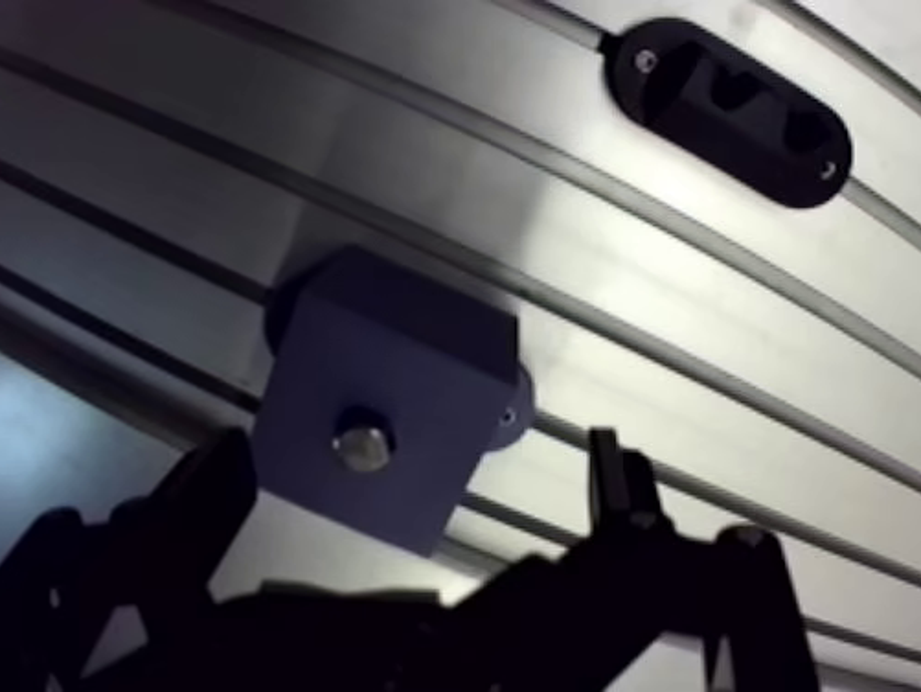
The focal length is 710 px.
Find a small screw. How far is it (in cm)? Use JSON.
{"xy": [646, 57], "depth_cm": 23.9}
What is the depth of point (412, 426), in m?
0.222
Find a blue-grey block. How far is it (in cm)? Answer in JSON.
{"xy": [397, 348], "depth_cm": 21.4}
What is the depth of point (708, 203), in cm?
26.8
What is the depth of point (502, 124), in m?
0.260
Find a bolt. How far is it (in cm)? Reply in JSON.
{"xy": [363, 448], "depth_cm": 21.6}
